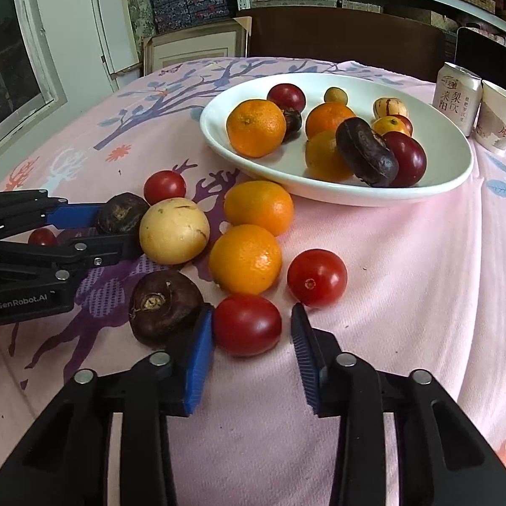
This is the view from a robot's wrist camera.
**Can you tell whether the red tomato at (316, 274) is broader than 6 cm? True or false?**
False.

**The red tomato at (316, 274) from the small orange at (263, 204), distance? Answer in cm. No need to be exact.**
5 cm.

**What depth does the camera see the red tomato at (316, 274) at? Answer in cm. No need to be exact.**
11 cm.

